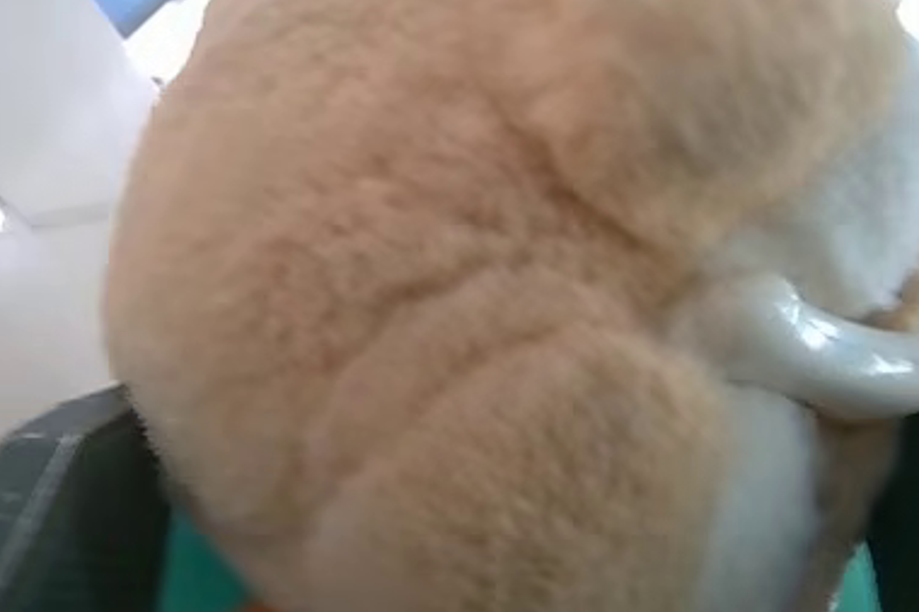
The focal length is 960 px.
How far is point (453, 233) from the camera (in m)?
0.073
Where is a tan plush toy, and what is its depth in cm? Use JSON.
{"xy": [528, 269], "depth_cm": 7.2}
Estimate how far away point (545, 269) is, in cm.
7.2
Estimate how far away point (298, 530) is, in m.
0.078
